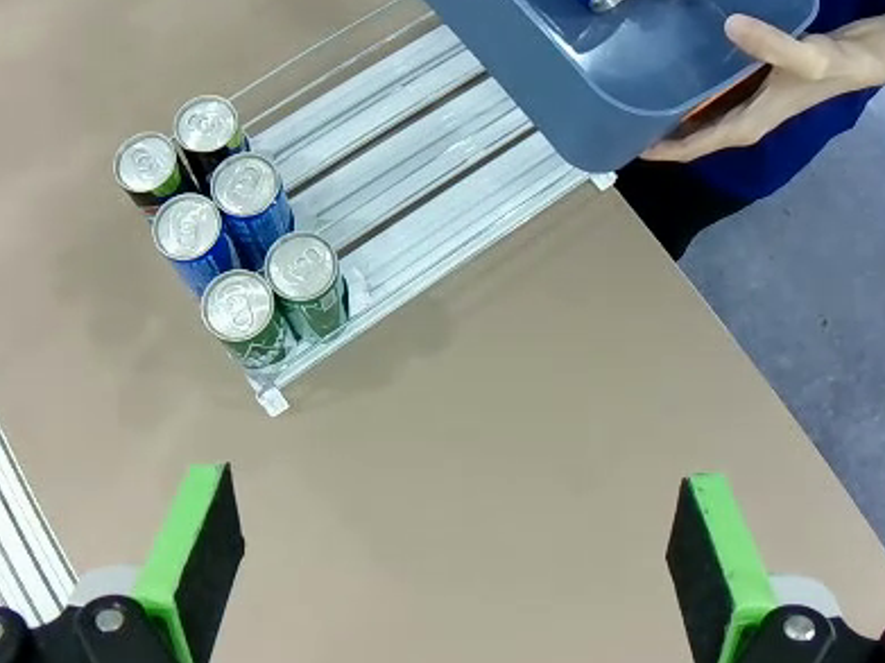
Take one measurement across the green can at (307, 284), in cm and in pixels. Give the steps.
Physical span ≈ 4.6 cm
Endpoints: (279, 299), (338, 270)
Apparent span = √((338 − 279)² + (299 − 270)²) = 66 px
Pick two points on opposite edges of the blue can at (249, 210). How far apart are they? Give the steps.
Physical span ≈ 4.8 cm
Endpoints: (225, 220), (286, 197)
Apparent span = √((286 − 225)² + (220 − 197)²) = 65 px
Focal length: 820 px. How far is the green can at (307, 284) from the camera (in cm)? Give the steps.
Distance from the camera = focal length × physical span / apparent span = 820 × 4.6 / 66 = 57.2 cm
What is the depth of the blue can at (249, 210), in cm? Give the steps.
Distance from the camera = focal length × physical span / apparent span = 820 × 4.8 / 65 = 60.6 cm
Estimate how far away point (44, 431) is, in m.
0.66
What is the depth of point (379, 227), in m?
0.73
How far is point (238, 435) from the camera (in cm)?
66.4
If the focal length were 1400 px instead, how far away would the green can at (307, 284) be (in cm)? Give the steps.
Distance from the camera = focal length × physical span / apparent span = 1400 × 4.6 / 66 = 97.6 cm
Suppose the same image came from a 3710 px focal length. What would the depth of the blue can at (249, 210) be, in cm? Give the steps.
Distance from the camera = focal length × physical span / apparent span = 3710 × 4.8 / 65 = 274.0 cm
